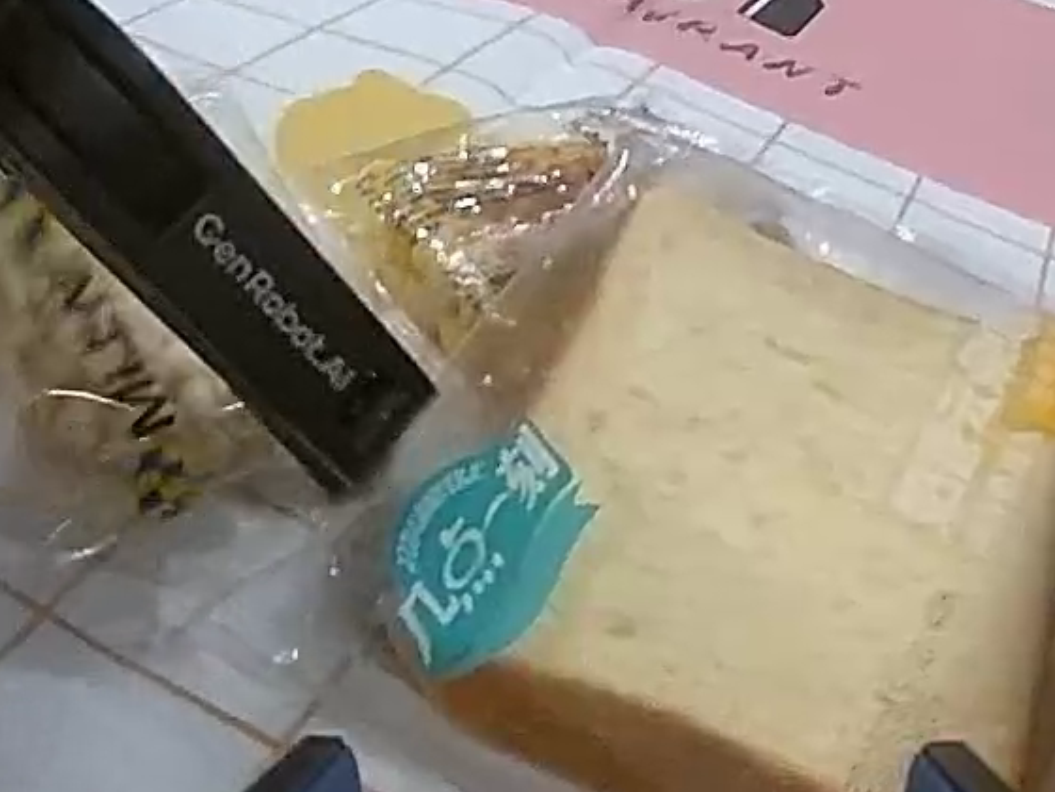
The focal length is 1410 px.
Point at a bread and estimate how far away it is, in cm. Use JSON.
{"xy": [831, 481], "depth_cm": 21.4}
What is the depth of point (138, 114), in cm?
15.8
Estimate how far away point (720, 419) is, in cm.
21.7
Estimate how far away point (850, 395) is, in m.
0.223
